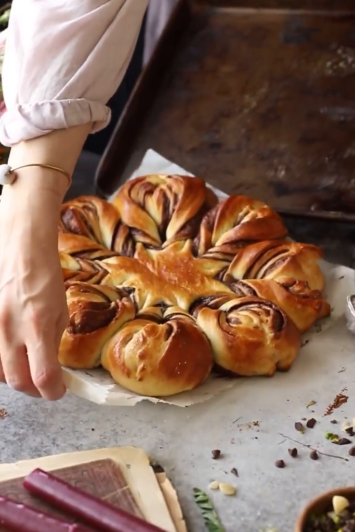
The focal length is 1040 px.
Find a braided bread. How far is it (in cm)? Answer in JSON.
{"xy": [182, 286], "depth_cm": 105.5}
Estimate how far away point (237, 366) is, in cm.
97.7
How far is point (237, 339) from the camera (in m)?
0.982
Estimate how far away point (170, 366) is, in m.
0.950
